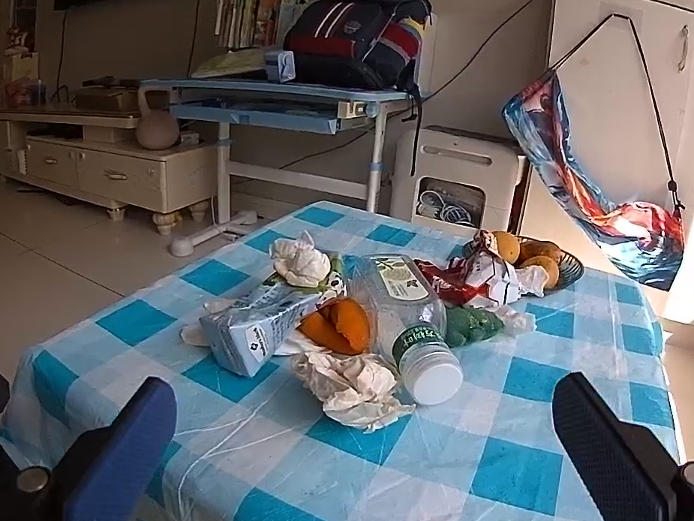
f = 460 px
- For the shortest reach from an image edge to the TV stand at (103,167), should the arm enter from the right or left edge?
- left
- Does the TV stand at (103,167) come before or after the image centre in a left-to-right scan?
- before
